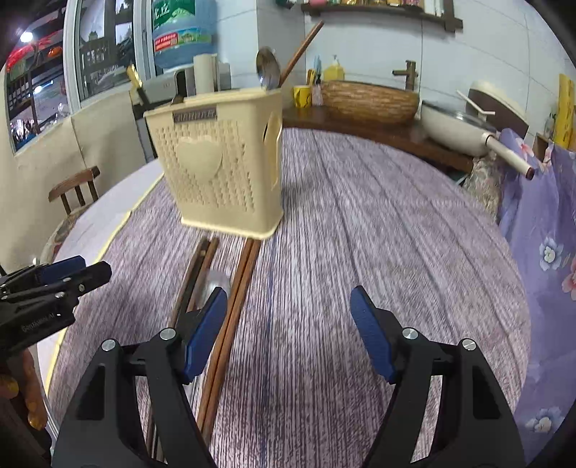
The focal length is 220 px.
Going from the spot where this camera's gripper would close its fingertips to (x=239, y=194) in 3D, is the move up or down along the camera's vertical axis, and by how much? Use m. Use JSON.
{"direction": "up", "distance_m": 0.075}

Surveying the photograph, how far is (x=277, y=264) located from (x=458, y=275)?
0.20 meters

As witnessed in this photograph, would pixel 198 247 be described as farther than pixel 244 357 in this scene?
Yes

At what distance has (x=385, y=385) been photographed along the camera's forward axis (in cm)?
12.5

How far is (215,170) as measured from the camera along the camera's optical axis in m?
0.20

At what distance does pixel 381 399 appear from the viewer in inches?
4.60

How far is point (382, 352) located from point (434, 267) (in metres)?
0.19

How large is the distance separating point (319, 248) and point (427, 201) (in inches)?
8.34

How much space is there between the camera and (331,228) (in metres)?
0.26

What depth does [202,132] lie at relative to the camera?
0.575ft

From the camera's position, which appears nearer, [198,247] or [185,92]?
[198,247]

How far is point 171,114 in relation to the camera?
16.8 centimetres

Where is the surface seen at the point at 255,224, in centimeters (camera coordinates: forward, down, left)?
(24.0, -0.8, 3.6)

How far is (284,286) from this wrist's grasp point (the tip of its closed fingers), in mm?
73

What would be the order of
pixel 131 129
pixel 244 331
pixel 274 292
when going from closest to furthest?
1. pixel 244 331
2. pixel 274 292
3. pixel 131 129

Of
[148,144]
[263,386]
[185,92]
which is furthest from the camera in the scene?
[148,144]

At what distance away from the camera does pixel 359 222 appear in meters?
0.27

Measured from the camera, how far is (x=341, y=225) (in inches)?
10.33

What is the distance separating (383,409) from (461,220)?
292 millimetres

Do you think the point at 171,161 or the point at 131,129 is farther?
the point at 131,129

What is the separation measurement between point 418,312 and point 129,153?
3.706 ft

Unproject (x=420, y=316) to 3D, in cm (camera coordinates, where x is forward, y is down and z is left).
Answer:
(16.6, 7.6, -12.0)

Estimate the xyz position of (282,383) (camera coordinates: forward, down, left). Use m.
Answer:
(0.134, 0.109, 0.004)

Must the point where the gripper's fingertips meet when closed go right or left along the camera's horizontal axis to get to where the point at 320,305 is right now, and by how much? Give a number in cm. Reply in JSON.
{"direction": "right", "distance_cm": 2.7}

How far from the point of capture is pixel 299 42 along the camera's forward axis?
2.607 ft

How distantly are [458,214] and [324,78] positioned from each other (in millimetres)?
918

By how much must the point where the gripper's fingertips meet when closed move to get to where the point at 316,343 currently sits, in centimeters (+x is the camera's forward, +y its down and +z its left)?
(2.9, 5.0, -2.0)
